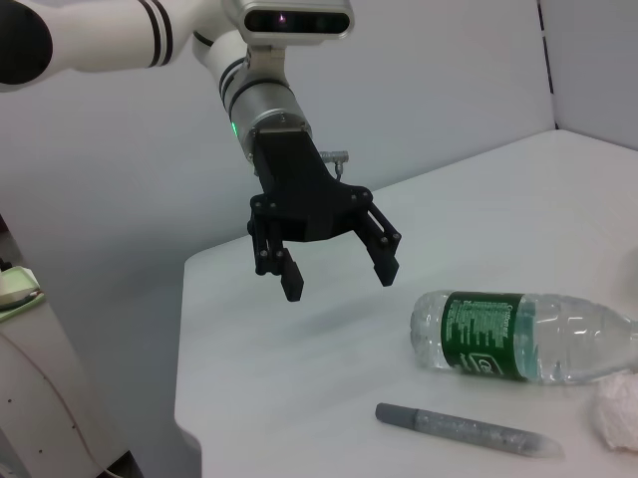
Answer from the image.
Input: how far away is the spot at (592, 328) from the camera in this shot
Roughly is fine. Say it as you would aloud.
Output: forty centimetres
Input: Need depth of the spot at (57, 188) from the camera. Roughly is fine. Say it as you would aloud.
Output: eighty-two centimetres
Input: Please report the distance between the lens and the spot at (617, 238). Roughly is fine. Say it as you would aloud.
Output: fifty-eight centimetres
Input: quick check: the spot at (28, 451) or the spot at (109, 358) closer to cam?
Output: the spot at (109, 358)
Input: The spot at (415, 96) is how far from the camera? Roughly is fine. Say it as you would aloud.
Output: eighty-eight centimetres
Input: If I drew a straight line from the spot at (109, 358) to the spot at (469, 109), how long would it be? Roughly is fine. Say it as you would aloud.
Output: sixty-six centimetres
Input: Could you estimate how far the spot at (469, 109) is from the camera? Roughly is fine. Say it as you would aloud.
Output: eighty-nine centimetres
Input: How far apart are the spot at (57, 188) and the spot at (592, 328) in real space, point to point? Roughly is fine. Say it as you would aloud.
Output: sixty-nine centimetres
